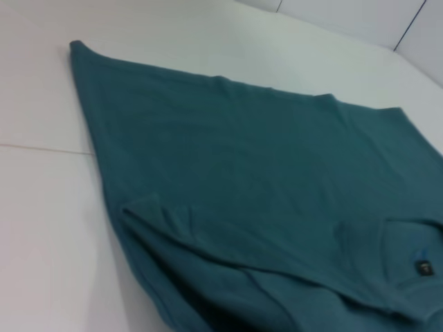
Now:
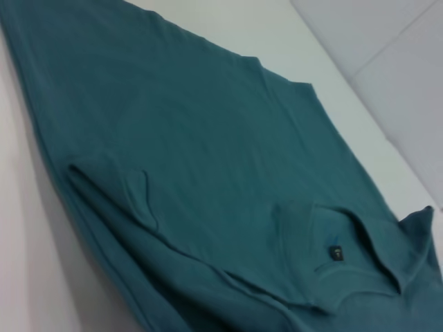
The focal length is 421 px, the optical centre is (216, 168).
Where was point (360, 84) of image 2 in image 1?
out of view
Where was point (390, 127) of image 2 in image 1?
out of view
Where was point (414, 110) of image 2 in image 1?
out of view
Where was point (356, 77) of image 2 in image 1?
out of view
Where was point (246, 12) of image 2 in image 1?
[371, 104]
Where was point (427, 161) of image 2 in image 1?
out of view
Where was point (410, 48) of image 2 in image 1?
out of view
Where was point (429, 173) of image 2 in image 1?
out of view
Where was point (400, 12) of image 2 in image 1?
out of view
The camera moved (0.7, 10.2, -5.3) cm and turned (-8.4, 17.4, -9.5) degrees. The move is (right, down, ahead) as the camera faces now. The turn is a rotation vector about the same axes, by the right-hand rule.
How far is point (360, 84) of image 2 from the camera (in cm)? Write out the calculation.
Same point in image 1: out of view, so can't triangulate
Estimated depth ≈ 102.8 cm
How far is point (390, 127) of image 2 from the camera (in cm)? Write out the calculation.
Same point in image 1: out of view, so can't triangulate
Estimated depth ≈ 96.5 cm
